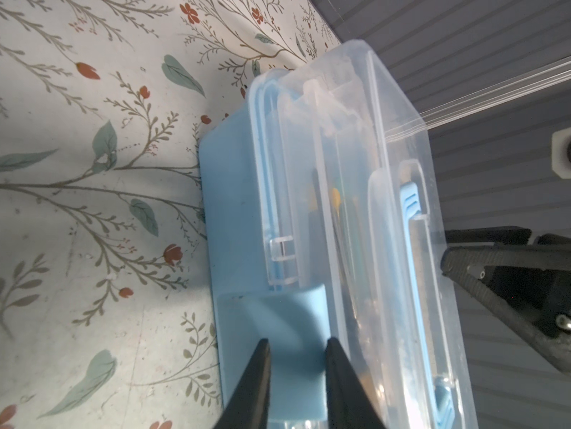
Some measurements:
- Estimate the distance between the camera and point <49, 79>. No need to be exact.
- ~5 inches
- How much distance separates the camera from point <109, 42>? No need to be exact.
- ~6 inches
- What's the depth to point <171, 38>? No need to be exact.
- ~7 inches
- Which of point <345, 360> and point <137, 76> is at the greater distance from the camera?
- Point <137, 76>
- Depth of point <99, 137> from the viewer? No need to be exact.
- ~5 inches
- depth of point <114, 57>
No need to be exact.
- ~6 inches
